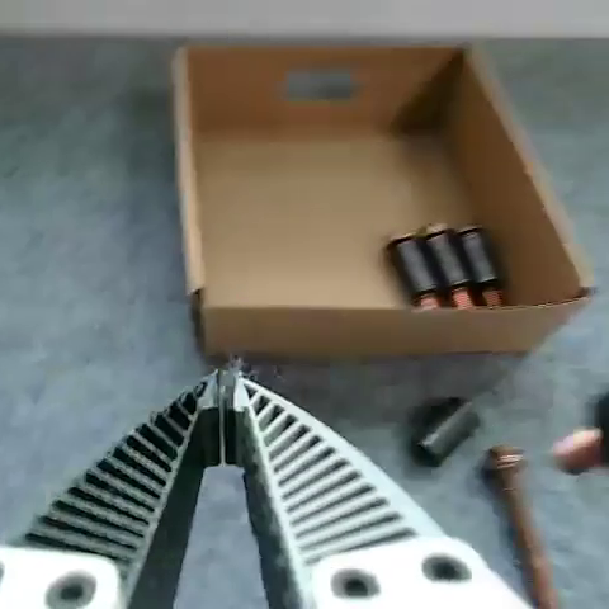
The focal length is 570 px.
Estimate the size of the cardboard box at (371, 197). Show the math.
True size ≈ 19.0 cm
Opposite edges: (182, 203), (551, 193)
Apparent size = √((551 − 182)² + (203 − 193)²) = 369 px
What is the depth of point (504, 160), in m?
0.328
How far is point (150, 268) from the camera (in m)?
0.308
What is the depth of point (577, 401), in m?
0.280
